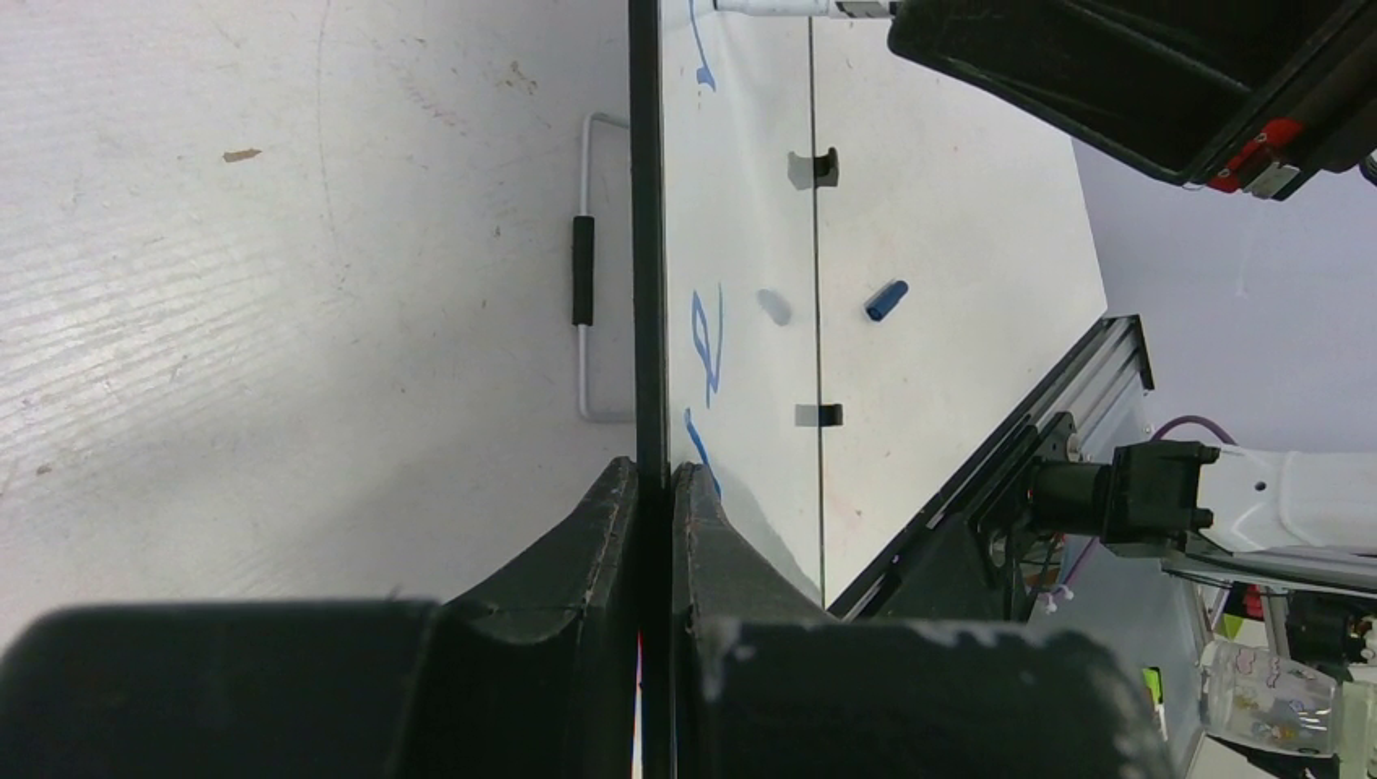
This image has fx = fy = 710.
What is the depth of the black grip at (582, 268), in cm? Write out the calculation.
Actual size: about 5.2 cm
Edges: (582, 216), (582, 323)
Size in the image = 323 - 216 = 107 px
Depth = focal length * actual size / size in the image = 710 * 5.2 / 107 = 34.5 cm
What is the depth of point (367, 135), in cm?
28.2
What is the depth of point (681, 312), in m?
0.148
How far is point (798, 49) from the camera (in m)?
0.436
